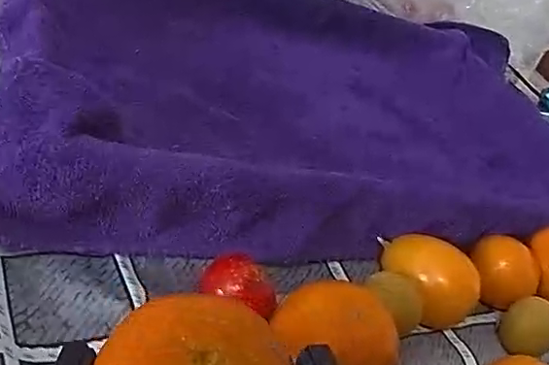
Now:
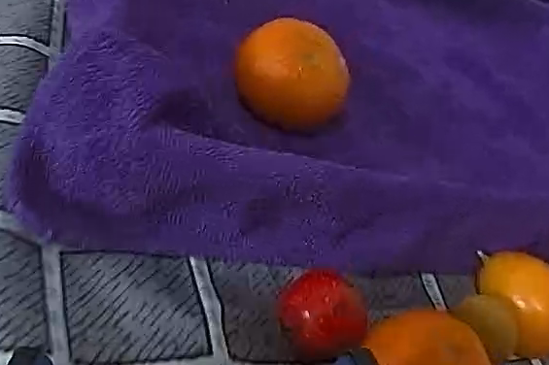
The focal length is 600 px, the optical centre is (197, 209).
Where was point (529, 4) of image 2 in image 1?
[423, 32]
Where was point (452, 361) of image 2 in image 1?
[355, 317]
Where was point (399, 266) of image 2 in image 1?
[306, 256]
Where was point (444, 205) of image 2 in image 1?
[337, 193]
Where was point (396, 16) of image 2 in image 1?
[295, 53]
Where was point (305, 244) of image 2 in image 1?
[215, 237]
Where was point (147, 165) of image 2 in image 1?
[70, 169]
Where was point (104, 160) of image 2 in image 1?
[34, 168]
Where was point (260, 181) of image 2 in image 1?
[168, 179]
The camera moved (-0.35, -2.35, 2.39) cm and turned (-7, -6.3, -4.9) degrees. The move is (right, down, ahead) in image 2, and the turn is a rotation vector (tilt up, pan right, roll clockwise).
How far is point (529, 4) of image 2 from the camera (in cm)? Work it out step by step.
Same point in image 1: (423, 32)
Lens distortion: too large to triangulate
Depth by eye ≈ 35.0 cm
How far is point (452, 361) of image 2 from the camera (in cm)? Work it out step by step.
Same point in image 1: (355, 317)
Lens distortion: too large to triangulate
Depth by eye ≈ 14.1 cm
